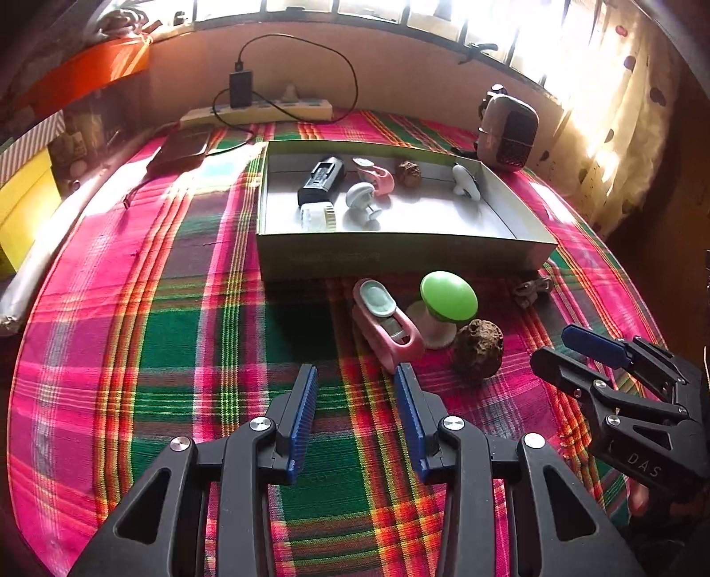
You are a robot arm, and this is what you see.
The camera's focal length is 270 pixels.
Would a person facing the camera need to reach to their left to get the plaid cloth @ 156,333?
no

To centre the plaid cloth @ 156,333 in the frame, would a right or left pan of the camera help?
left

